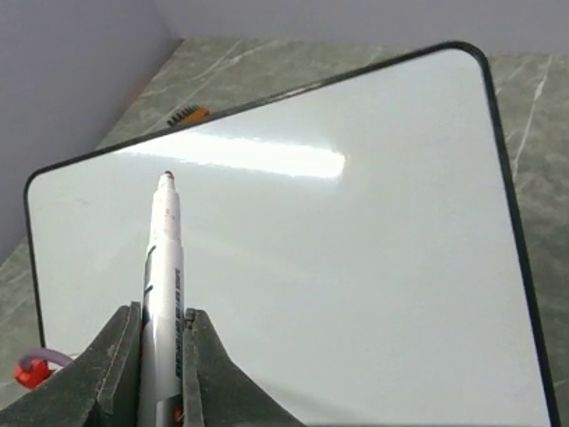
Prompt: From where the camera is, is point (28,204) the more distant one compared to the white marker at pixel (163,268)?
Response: Yes.

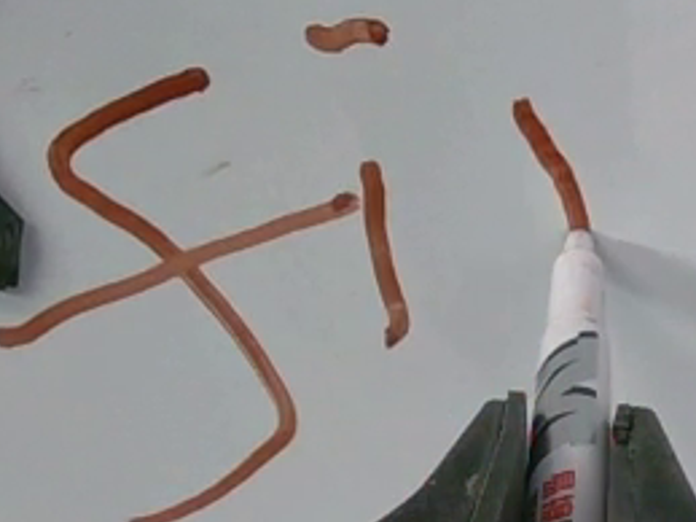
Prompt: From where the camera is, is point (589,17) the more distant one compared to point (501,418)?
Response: Yes.

